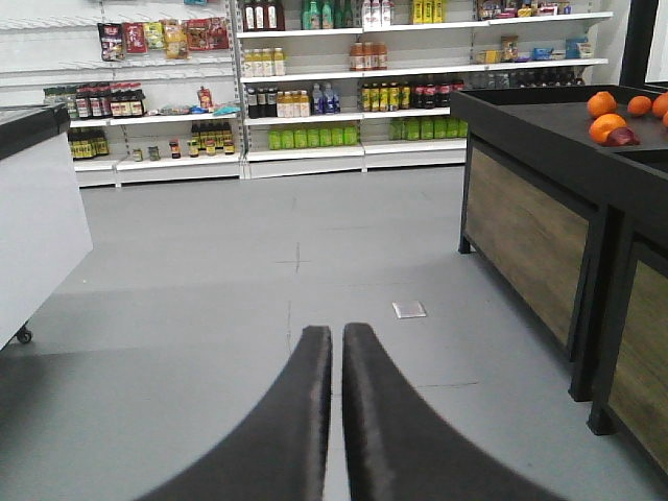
how far is the spot at (490, 19) from the stand at pixel (522, 209) in real life
I need it in metres. 2.63
how far is the spot at (256, 346) from the spot at (299, 55) in real life
I need it in metres. 2.82
how far is the spot at (517, 42) from the spot at (371, 197) in real life
I need it in metres. 1.85
how far is the spot at (403, 382) from the spot at (395, 205) in real life
I need it in metres. 3.17
Does the gap between the lens and the stand at pixel (522, 209) exceed 3 m? Answer yes or no. No.
Where along the depth axis is the spot at (299, 55), counting from the camera? I need it in metres. 4.02
